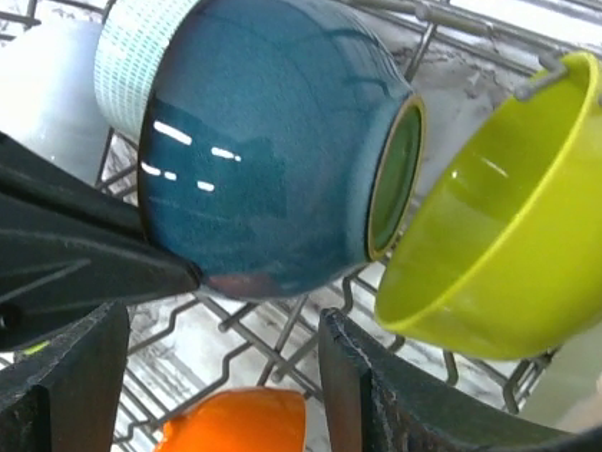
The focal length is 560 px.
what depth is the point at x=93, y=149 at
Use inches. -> 11.0 in
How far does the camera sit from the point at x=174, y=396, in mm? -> 407 mm
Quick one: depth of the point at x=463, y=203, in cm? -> 25.1 cm
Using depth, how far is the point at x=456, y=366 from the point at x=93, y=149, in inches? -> 8.5 in
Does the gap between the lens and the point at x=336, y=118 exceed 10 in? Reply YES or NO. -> NO
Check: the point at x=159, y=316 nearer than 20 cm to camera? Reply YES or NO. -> NO
